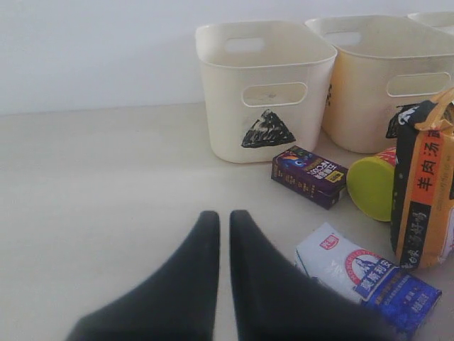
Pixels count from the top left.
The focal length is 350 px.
**Question:** Teleop here, how wide is the purple carton so I can set the jaws (cm)? Format: JSON
**Answer:** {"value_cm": 5.3}

**Question:** Measure the purple carton for me, longest side. Answer in cm. Format: JSON
**Answer:** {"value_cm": 9.4}

**Question:** How far away does the purple carton sit from the point where this was shot (cm)? Format: JSON
**Answer:** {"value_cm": 40.1}

